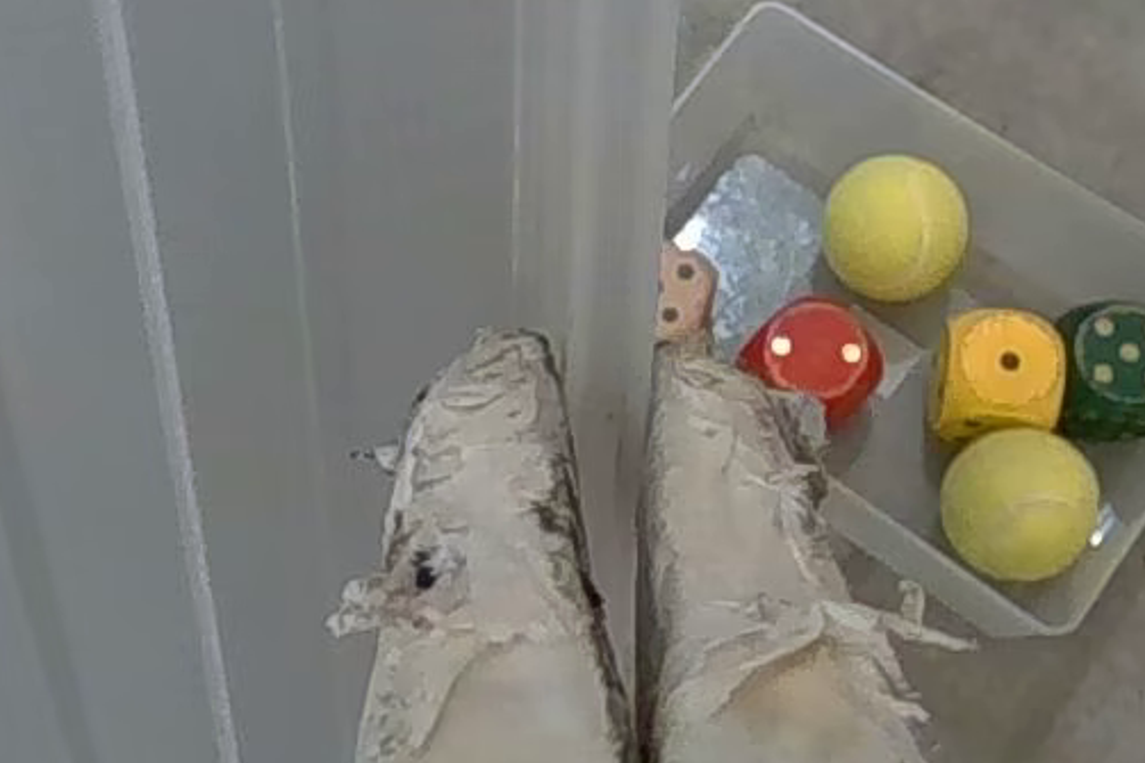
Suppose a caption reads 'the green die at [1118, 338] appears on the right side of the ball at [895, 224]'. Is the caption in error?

No.

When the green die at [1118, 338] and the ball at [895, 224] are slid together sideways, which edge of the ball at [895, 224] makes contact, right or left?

Right.

